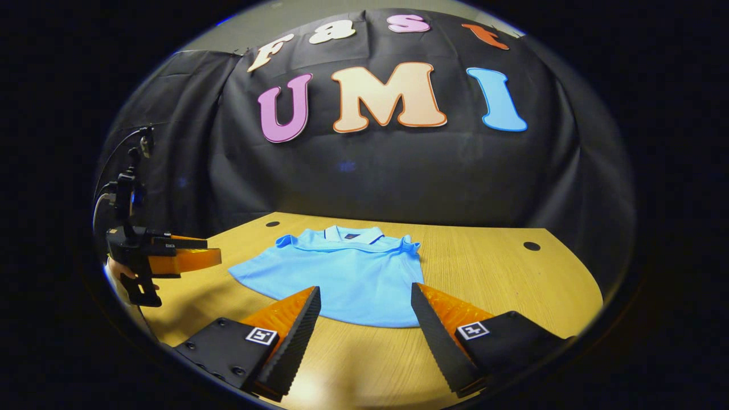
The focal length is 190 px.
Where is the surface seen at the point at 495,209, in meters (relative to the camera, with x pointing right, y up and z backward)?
(0.423, 0.002, -0.481)

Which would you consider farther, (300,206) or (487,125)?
(300,206)

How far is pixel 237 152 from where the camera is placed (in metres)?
0.694

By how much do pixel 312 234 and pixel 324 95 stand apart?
0.547 meters

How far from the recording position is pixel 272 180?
713mm

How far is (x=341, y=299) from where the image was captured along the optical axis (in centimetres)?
26.2

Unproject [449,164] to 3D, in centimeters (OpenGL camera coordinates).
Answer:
(25.3, 15.6, -49.3)

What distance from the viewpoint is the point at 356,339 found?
17.9cm

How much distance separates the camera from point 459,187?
504 millimetres

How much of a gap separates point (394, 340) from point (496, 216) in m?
0.531

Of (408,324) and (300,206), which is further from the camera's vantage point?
(300,206)

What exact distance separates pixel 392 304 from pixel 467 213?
1.403 ft

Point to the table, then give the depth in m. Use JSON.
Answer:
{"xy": [484, 256], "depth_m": 0.340}

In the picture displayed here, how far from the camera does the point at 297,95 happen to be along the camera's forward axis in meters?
0.535

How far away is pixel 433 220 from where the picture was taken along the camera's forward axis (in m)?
0.567

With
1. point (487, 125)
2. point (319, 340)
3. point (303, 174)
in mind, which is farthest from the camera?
point (303, 174)

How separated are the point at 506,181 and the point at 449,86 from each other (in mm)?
394

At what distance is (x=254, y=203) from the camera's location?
747 mm
